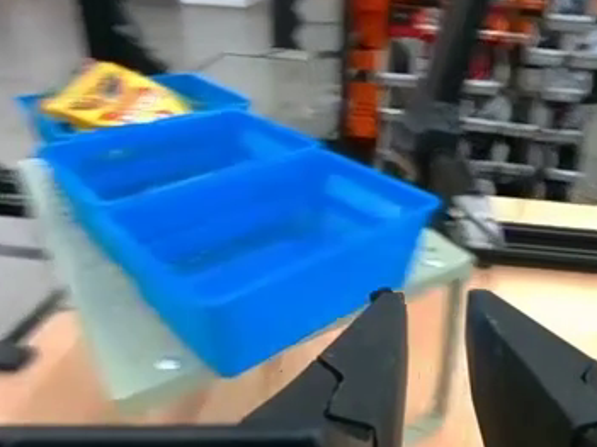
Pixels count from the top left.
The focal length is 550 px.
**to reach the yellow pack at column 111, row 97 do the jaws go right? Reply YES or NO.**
NO

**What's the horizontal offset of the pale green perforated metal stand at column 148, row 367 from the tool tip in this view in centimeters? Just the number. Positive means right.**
-12.3

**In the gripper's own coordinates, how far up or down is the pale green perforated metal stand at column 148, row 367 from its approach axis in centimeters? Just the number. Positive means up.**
-10.5

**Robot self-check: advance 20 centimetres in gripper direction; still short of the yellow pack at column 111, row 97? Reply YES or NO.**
YES

